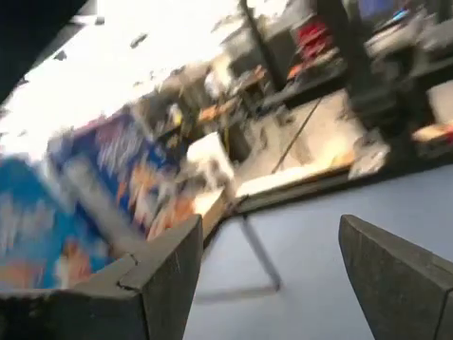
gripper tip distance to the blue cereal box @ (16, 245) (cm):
15.8
